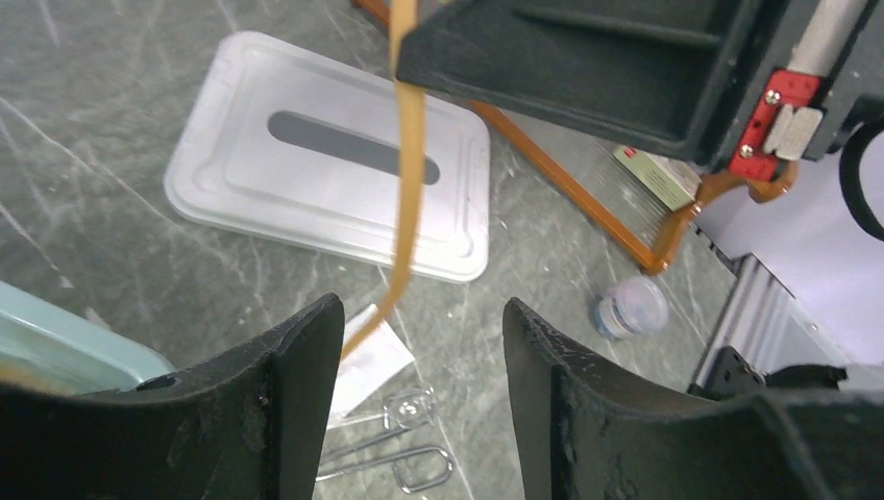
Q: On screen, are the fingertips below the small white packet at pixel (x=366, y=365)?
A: No.
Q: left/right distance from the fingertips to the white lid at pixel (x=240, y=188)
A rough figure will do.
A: 16 centimetres left, approximately.
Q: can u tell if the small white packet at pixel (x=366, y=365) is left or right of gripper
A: Confirmed: left.
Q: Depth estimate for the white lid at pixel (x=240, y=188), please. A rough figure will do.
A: Estimated at 37 centimetres.
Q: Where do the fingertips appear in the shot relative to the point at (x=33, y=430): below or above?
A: In the shot, the fingertips are above the point at (x=33, y=430).
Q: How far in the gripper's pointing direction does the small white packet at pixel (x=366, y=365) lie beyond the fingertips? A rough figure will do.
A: About 8 centimetres along the axis.
